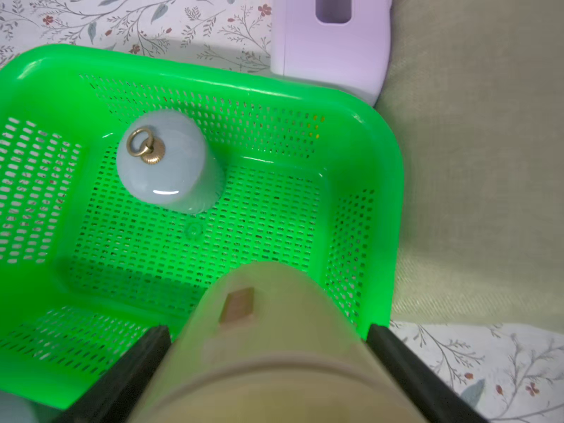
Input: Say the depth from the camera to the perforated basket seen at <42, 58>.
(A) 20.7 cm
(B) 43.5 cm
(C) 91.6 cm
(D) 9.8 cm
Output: (A)
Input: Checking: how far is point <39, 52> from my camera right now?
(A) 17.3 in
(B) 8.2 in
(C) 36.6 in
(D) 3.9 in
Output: (B)
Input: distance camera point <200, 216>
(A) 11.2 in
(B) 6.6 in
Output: (A)
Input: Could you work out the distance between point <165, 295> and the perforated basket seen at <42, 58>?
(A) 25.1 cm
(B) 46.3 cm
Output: (A)
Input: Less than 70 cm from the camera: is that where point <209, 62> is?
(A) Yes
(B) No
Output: (A)
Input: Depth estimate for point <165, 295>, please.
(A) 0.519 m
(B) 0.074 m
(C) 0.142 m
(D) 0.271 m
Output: (D)
